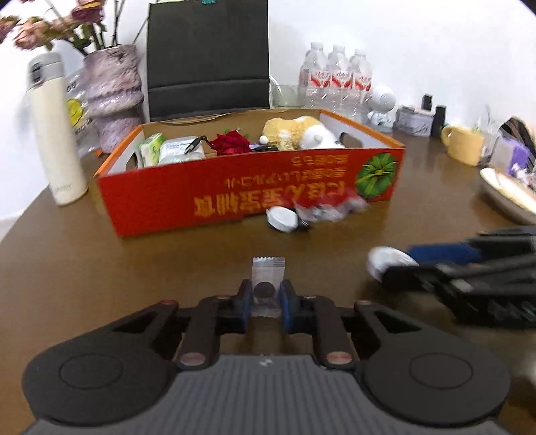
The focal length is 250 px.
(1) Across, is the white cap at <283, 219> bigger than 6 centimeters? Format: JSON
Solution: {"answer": false}
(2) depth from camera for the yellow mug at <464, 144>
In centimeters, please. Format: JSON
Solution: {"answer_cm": 43.9}
